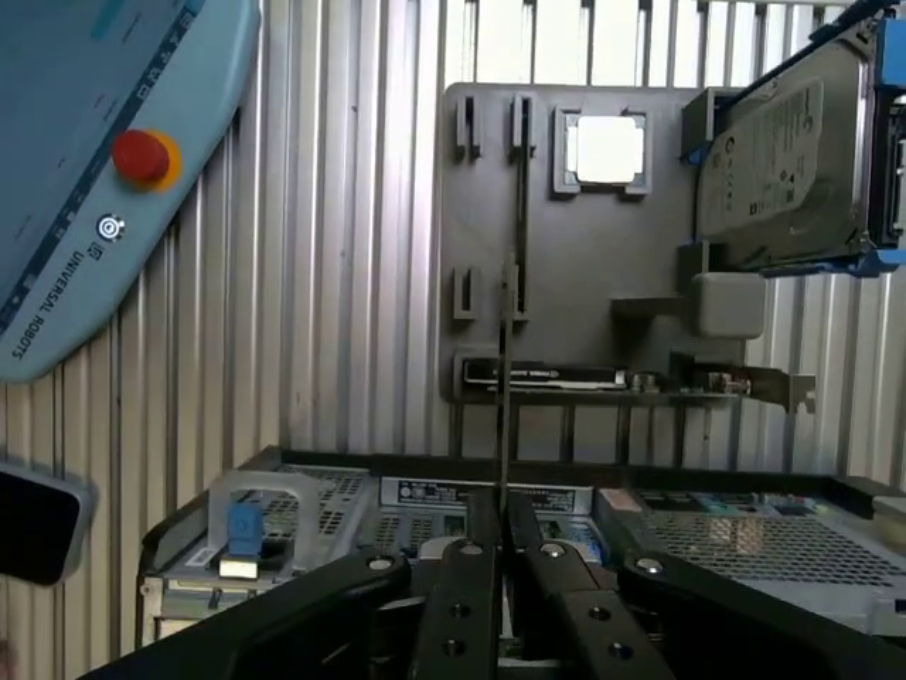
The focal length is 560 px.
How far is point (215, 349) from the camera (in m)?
0.385
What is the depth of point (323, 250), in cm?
38.3
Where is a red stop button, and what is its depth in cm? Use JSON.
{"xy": [139, 156], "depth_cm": 32.4}
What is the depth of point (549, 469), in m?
0.379
